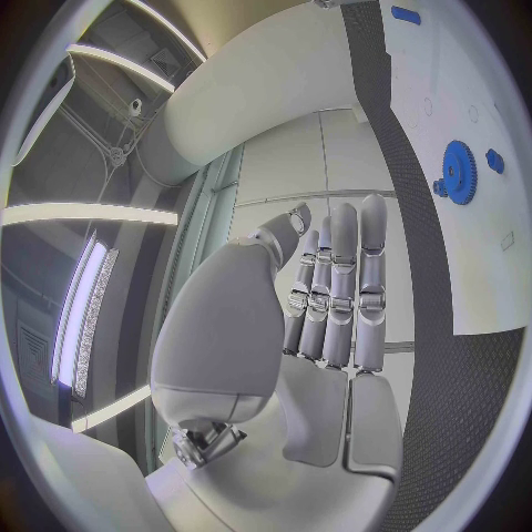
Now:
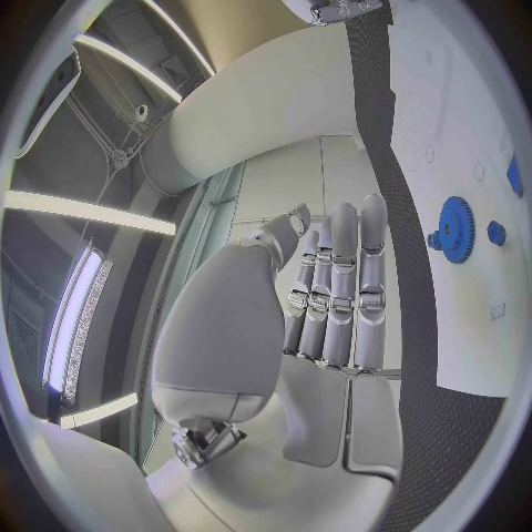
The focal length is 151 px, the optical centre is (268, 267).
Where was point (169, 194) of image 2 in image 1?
[168, 185]
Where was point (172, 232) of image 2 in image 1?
[175, 222]
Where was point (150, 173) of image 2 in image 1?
[148, 167]
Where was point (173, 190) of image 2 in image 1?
[173, 181]
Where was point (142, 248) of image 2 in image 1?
[146, 241]
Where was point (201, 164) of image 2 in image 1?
[199, 152]
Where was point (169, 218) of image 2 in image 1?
[171, 209]
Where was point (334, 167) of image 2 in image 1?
[334, 143]
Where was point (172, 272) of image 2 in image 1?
[177, 262]
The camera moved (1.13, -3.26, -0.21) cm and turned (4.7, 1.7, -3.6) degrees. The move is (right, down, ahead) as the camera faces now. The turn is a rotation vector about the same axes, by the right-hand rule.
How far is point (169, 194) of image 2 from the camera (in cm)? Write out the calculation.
Same point in image 1: (168, 185)
Lens distortion: too large to triangulate
Estimated depth: about 169.7 cm
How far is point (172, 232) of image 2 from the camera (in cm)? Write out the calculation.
Same point in image 1: (175, 222)
Lens distortion: too large to triangulate
Estimated depth: about 138.9 cm
